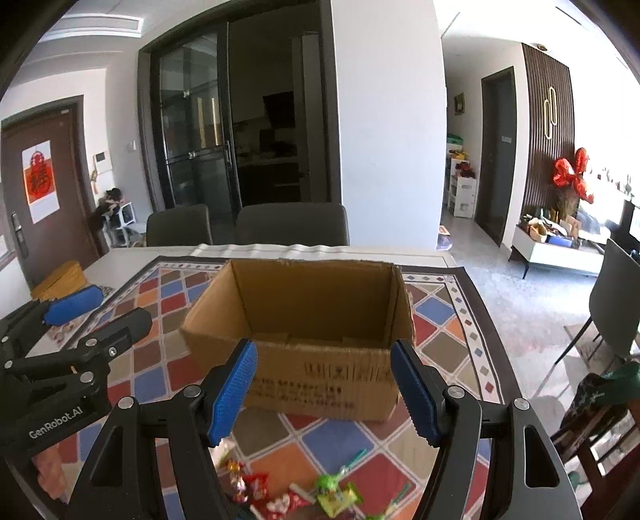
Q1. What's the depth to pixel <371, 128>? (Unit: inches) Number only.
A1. 44.8

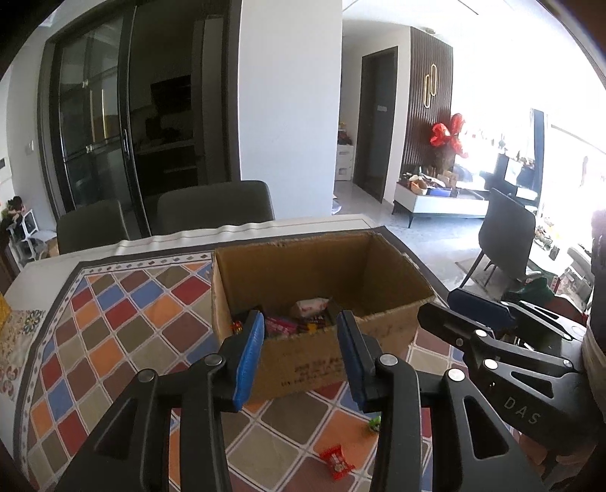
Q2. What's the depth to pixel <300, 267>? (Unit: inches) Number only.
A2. 12.9

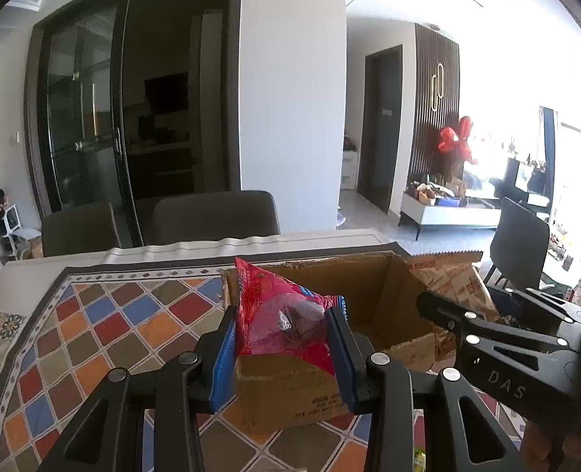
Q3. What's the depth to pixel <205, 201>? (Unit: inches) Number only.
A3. 26.4

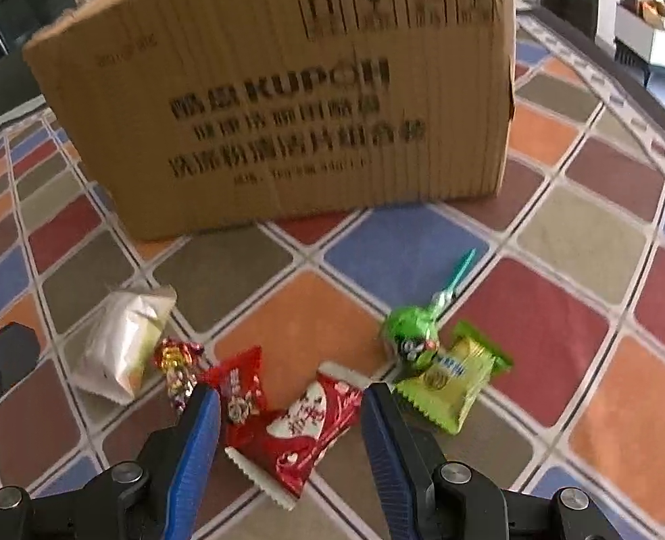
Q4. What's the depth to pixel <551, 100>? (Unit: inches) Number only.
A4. 11.6

